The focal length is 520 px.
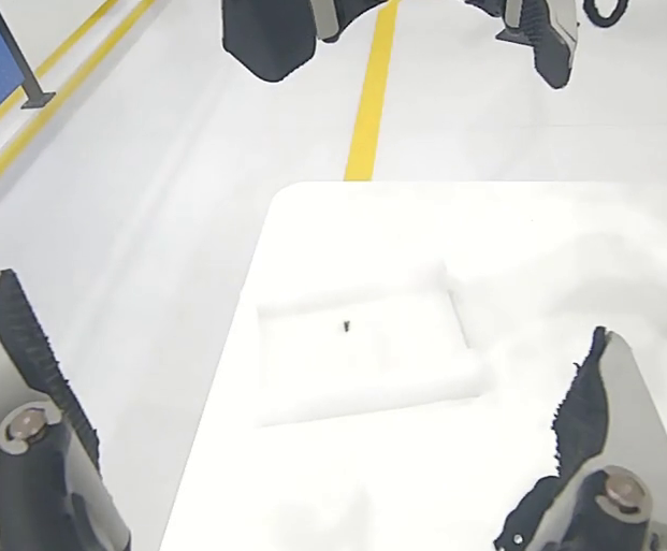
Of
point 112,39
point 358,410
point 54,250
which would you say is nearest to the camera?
point 358,410

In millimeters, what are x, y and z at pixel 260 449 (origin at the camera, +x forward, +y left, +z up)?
(534, 77, -184)

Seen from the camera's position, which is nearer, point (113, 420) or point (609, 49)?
point (113, 420)

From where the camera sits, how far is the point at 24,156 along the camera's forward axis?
2252 millimetres

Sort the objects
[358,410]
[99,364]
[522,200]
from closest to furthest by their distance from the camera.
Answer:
[358,410] → [522,200] → [99,364]

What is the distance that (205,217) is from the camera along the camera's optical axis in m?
1.79

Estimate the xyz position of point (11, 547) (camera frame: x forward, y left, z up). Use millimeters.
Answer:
(66, 45, -38)

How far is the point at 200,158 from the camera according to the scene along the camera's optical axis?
2042 mm

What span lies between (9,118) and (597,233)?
2.84 meters

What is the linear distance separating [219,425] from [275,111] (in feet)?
6.18

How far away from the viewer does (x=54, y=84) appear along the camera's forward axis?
272.5cm

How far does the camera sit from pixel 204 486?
0.51 m

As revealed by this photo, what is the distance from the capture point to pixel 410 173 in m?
1.84

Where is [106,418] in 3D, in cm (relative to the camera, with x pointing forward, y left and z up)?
(128.3, 58.8, -37.0)

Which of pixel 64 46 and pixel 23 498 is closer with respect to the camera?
pixel 23 498

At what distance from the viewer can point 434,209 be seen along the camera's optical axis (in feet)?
2.47

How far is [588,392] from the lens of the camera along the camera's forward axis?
10.8 centimetres

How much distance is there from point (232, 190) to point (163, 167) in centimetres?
37.0

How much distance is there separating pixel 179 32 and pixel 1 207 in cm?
156.1

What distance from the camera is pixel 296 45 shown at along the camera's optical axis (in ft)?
0.80

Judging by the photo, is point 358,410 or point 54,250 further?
point 54,250

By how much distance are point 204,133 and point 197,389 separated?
1258mm

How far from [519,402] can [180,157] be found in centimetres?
183.5
